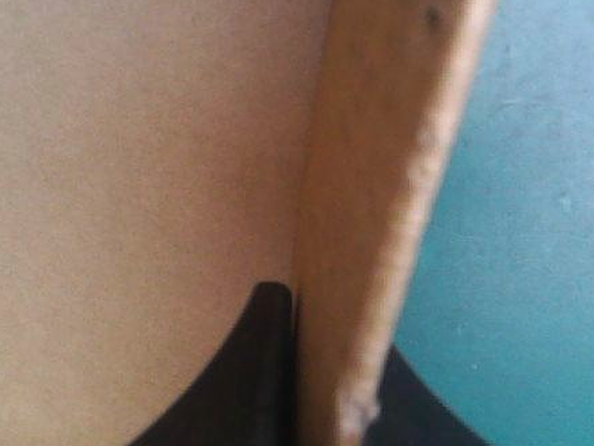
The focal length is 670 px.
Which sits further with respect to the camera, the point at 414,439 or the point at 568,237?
the point at 568,237

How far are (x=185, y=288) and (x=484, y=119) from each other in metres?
0.087

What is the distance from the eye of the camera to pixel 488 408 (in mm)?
185

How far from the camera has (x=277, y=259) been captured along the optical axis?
17.3 centimetres

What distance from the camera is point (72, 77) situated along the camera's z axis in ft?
0.528

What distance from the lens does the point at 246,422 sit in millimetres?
78

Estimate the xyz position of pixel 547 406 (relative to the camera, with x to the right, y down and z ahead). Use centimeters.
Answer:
(6.6, 4.8, 18.4)

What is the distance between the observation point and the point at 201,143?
0.164 meters

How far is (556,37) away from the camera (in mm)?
152

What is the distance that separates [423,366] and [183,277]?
68 mm

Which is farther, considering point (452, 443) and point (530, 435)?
point (530, 435)

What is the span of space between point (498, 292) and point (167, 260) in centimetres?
8.5

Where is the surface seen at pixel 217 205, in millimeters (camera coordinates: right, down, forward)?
(-20, -4, 169)

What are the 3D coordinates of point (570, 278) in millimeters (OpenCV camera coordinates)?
(69, 14, 172)

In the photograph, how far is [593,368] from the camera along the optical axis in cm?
18.0

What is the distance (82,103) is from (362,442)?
0.389 ft

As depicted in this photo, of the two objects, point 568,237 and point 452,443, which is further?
point 568,237

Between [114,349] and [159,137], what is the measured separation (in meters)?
0.061

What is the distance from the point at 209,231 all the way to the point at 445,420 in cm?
10.2

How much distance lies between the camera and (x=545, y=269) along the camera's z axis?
0.562 feet

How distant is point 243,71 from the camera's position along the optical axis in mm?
157
